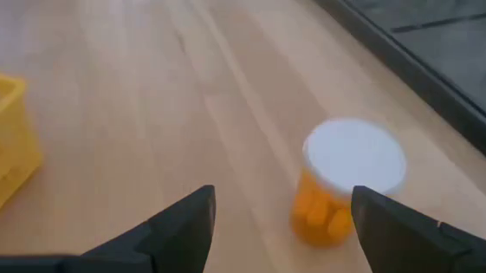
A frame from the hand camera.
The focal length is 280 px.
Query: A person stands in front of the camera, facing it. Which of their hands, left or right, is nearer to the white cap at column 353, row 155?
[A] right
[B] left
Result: B
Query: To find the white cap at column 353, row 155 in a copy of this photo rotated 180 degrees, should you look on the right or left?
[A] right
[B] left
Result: B
